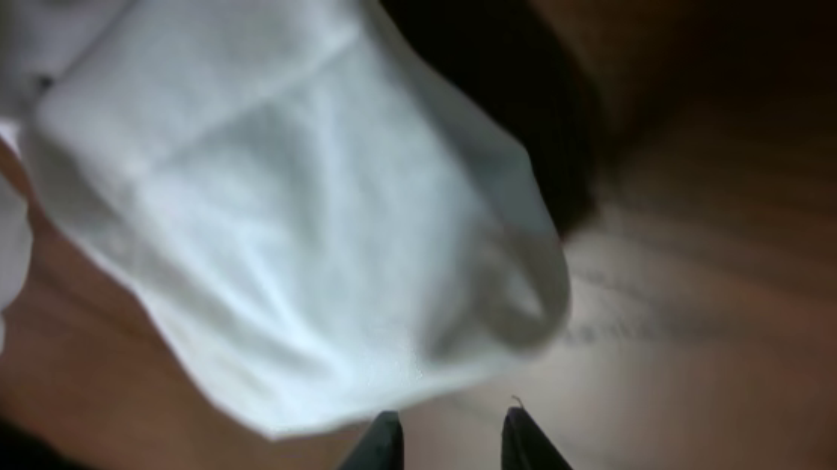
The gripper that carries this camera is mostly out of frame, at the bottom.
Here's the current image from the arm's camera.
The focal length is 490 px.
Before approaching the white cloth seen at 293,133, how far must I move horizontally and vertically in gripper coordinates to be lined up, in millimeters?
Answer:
44 millimeters to the left, 49 millimeters up
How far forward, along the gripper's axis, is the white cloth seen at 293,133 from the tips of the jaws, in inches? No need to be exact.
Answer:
3 inches
